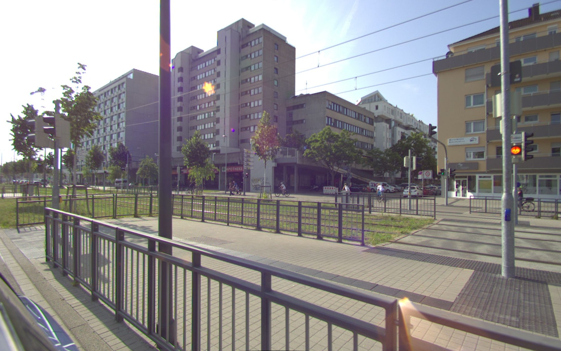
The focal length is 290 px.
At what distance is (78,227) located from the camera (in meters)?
9.11

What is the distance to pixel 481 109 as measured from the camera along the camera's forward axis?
30356 mm

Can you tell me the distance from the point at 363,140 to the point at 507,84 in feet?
249

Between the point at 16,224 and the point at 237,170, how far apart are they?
1688 inches

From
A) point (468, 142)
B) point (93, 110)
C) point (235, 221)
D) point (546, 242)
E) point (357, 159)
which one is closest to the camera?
point (546, 242)

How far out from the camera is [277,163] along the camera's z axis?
45686 mm

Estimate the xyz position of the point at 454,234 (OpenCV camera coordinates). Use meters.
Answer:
(5.37, 1.75, 8.79)

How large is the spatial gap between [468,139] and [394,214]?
76.2 feet

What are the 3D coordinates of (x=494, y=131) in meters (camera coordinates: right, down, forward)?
(21.22, -4.10, 28.33)

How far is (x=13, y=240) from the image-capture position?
23.6ft

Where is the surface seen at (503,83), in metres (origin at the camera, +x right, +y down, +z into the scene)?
(3.65, -1.42, 4.69)

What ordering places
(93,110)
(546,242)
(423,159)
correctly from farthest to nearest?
1. (423,159)
2. (93,110)
3. (546,242)

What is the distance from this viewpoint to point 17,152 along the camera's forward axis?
59.0ft

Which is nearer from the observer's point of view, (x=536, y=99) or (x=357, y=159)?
(x=536, y=99)

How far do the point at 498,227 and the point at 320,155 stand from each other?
29.6 meters

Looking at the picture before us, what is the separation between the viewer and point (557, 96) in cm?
2548

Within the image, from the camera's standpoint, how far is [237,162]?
1971 inches

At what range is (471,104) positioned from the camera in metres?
31.0

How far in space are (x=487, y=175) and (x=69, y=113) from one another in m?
35.5

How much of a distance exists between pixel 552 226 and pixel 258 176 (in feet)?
127

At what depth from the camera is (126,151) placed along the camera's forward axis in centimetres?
3835

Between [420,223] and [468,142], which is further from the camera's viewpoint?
[468,142]

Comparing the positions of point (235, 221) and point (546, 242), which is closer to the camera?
point (546, 242)
